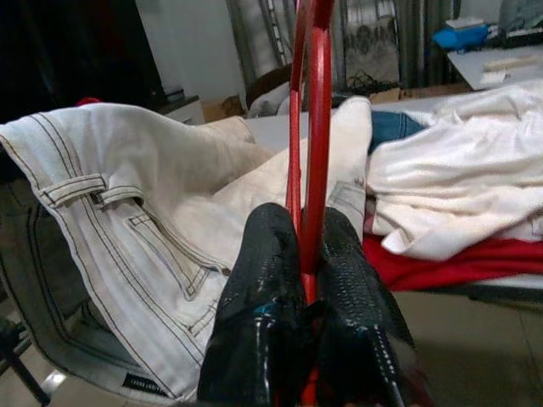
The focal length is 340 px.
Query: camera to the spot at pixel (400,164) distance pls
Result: 37cm
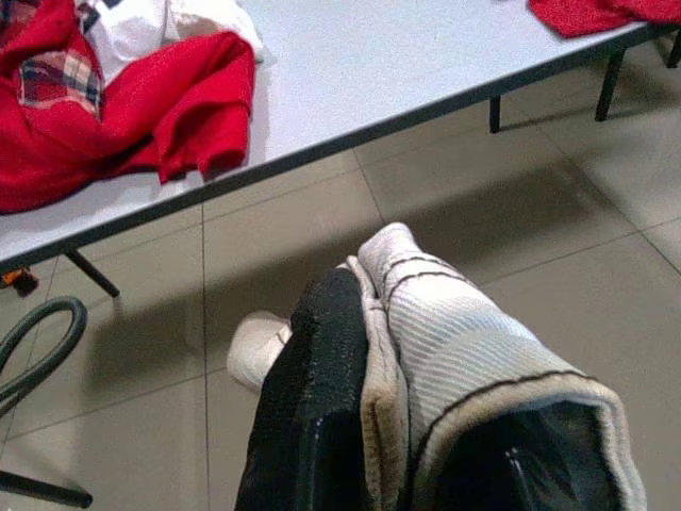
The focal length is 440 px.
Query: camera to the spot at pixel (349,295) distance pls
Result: 8cm
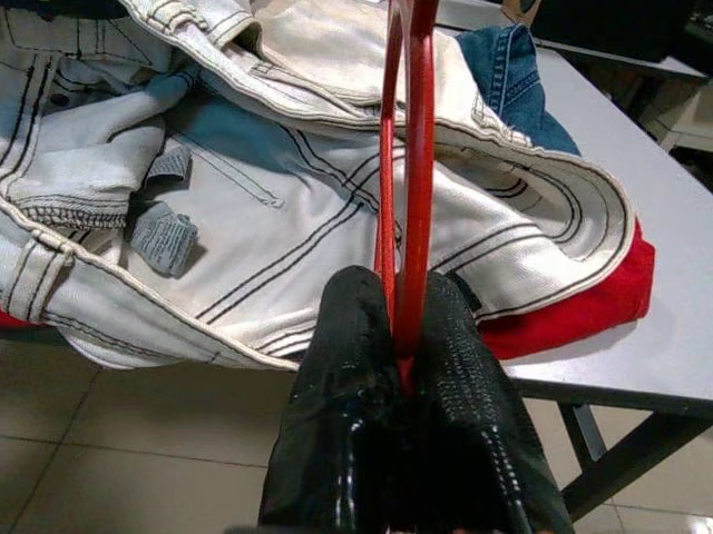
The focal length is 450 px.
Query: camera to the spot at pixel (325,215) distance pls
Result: 22cm
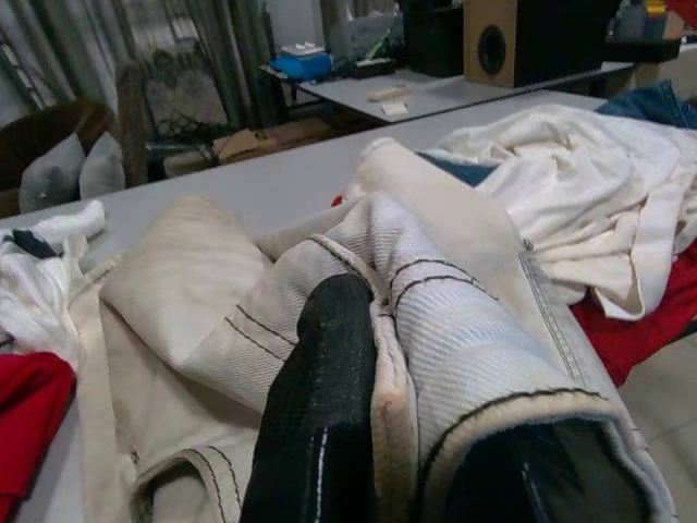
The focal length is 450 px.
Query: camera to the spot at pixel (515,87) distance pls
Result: 106cm
